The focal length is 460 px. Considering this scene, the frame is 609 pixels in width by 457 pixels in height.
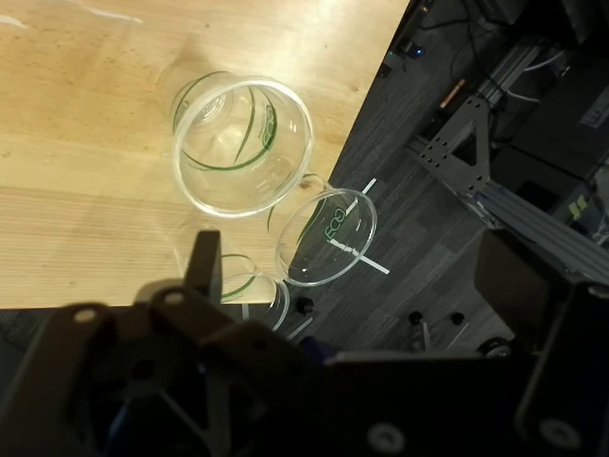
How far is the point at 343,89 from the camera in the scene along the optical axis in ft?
1.43

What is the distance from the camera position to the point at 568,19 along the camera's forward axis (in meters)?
1.40

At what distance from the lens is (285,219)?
494mm

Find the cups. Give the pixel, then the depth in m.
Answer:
[238, 149], 0.418 m

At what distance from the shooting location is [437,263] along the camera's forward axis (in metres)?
2.31

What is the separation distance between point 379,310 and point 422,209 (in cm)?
57.4

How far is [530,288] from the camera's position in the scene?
0.448ft

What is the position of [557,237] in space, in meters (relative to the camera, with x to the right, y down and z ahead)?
(0.724, 0.026, 1.376)

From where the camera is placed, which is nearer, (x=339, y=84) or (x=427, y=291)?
(x=339, y=84)

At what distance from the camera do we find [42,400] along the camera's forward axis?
79mm

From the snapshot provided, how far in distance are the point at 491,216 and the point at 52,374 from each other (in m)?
1.75

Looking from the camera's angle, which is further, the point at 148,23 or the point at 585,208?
the point at 585,208

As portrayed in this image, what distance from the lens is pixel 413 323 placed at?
2476 mm

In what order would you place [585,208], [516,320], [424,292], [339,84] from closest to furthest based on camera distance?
[516,320], [339,84], [585,208], [424,292]

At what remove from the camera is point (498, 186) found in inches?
60.57

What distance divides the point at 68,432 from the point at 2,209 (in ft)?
1.11

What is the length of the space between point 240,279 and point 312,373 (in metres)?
0.43

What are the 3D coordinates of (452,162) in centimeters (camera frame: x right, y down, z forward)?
(52.5, -23.7, 168.2)
